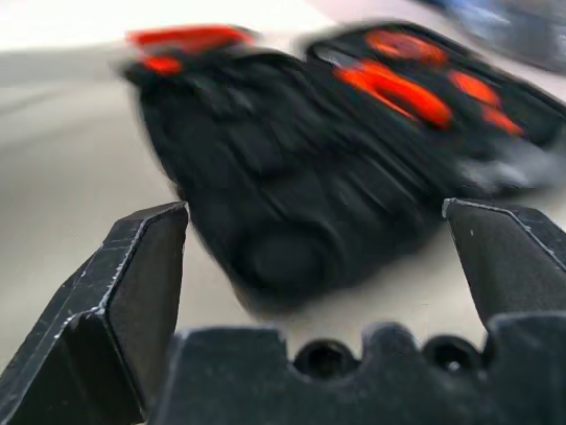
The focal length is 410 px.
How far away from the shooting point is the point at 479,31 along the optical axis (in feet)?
1.268

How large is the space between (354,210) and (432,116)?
0.355 feet

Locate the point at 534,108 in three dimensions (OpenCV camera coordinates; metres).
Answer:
(0.201, -0.083, 0.319)

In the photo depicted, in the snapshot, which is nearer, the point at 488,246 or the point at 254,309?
the point at 488,246

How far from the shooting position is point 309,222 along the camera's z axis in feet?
0.748

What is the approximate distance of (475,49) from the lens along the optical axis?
15.55 inches

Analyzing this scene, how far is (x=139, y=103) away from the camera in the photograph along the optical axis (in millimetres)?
327

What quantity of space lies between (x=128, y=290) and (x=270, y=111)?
254 millimetres

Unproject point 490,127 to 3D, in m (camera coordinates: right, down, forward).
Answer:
(0.152, -0.062, 0.294)

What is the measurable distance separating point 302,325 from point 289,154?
116 mm

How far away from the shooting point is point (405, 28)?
40.5cm

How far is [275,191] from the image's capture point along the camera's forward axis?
0.804ft

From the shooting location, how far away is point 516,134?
0.957 feet

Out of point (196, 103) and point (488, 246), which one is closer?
point (488, 246)

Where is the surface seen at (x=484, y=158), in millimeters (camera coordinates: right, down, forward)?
(135, -36, 270)

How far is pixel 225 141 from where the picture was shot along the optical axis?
0.917 ft

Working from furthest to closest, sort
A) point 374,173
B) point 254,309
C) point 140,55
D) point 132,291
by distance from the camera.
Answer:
point 140,55 > point 374,173 > point 254,309 > point 132,291

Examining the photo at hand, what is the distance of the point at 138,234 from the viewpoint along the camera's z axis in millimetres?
73

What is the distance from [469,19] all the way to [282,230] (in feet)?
1.031

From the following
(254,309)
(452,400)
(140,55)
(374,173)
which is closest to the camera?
(452,400)

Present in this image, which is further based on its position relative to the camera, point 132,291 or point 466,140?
point 466,140

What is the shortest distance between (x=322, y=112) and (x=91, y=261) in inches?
9.90

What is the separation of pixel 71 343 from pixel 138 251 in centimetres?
1.8
